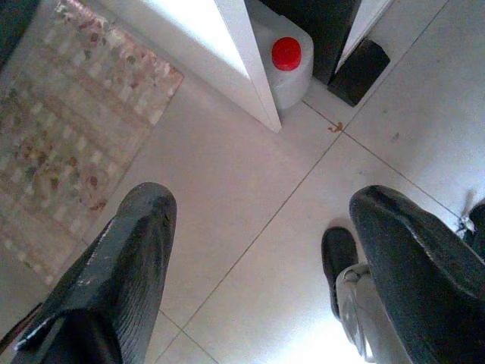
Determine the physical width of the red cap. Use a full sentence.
The red cap measures 4 cm across.
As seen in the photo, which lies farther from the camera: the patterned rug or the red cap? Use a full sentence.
Given the patterned rug and the red cap, the farther one from the lens is the patterned rug.
